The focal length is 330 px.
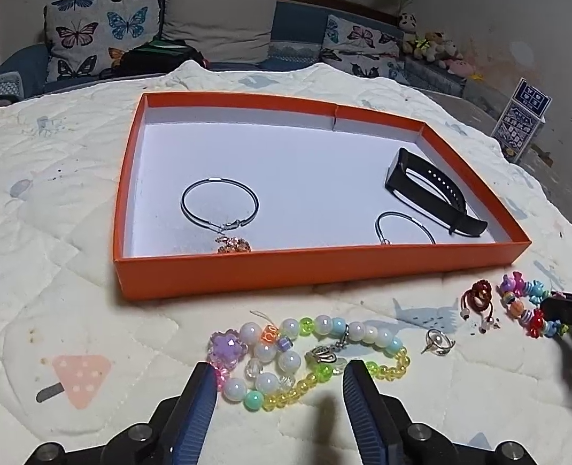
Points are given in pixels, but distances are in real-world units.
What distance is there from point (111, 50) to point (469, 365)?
1749 mm

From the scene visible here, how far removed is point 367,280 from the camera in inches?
7.42

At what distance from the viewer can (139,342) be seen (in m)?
0.13

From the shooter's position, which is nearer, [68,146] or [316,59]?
[68,146]

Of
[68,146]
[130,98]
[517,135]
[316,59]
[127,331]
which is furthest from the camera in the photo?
[316,59]

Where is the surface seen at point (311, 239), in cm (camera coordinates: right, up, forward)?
(1.5, -0.4, 19.9)

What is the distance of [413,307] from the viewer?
18.0cm

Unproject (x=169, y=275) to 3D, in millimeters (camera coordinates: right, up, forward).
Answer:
(-51, -18, 137)

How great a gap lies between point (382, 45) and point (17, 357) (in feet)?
7.85

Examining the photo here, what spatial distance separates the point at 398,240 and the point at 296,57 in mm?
1961

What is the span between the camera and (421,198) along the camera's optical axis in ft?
0.81

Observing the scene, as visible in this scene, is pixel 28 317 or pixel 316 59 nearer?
pixel 28 317

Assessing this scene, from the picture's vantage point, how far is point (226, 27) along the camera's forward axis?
1.50 metres

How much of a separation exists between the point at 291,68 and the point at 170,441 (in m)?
1.87

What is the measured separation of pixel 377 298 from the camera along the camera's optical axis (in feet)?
0.59

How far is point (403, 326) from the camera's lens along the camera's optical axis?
169 millimetres

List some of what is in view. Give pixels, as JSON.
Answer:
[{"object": "ring", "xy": [438, 344]}, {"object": "pastel bead bracelet", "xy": [307, 360]}]

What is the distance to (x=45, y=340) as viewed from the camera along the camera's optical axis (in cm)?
11.7
